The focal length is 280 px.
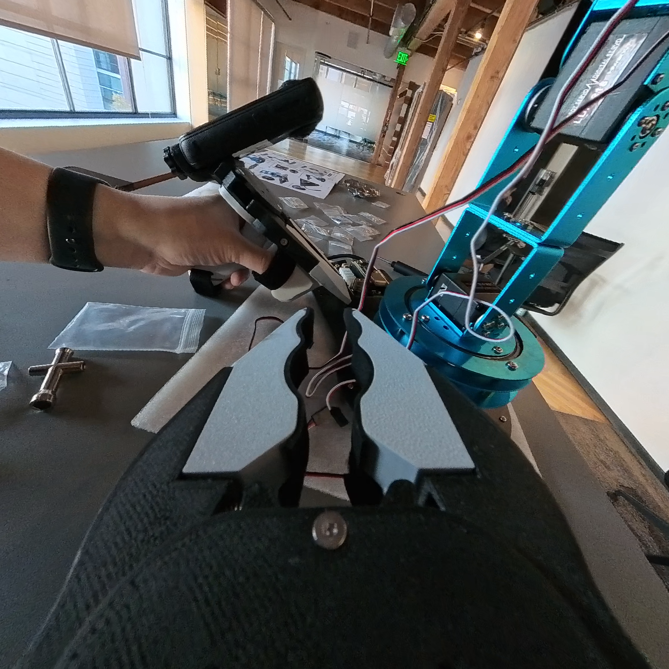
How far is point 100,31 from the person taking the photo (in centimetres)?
339.3

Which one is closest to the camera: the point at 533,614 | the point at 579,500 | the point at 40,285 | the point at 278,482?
the point at 533,614

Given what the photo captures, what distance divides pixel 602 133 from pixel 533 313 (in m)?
3.520

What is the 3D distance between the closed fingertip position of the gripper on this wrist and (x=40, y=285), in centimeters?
26.5

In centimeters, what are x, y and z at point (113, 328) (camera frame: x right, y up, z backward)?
(-17.4, 0.5, -22.1)

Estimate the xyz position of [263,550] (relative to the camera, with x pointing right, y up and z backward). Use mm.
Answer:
(-12, -37, -48)

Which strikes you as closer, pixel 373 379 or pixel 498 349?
pixel 373 379

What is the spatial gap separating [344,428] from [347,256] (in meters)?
0.248

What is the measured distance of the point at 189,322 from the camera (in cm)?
24.7

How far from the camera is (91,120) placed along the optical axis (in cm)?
367.7

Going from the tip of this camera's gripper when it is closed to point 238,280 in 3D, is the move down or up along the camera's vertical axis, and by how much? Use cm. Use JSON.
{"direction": "up", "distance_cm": 3.9}

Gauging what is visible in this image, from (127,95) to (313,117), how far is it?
6147mm

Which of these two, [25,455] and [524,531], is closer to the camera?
[524,531]

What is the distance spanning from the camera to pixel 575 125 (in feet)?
0.418

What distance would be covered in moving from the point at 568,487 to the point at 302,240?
0.955 feet

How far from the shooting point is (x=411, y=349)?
0.583ft

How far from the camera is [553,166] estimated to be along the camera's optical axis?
4366 millimetres

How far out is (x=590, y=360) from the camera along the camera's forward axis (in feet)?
7.513

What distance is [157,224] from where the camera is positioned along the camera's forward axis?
0.201m

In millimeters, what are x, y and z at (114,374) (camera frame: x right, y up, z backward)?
(-152, -28, -193)

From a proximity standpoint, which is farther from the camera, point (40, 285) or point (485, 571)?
point (40, 285)

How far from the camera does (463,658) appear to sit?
0.123ft

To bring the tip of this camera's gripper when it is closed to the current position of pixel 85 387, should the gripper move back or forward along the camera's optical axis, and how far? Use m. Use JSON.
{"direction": "forward", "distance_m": 0.028}

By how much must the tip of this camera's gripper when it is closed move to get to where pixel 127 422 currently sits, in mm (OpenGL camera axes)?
(-125, -67, -18)

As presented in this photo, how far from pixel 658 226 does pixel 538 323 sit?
111.2cm

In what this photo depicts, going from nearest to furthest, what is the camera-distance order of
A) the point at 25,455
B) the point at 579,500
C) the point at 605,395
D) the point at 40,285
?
the point at 25,455 < the point at 579,500 < the point at 40,285 < the point at 605,395

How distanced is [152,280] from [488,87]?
10.044ft
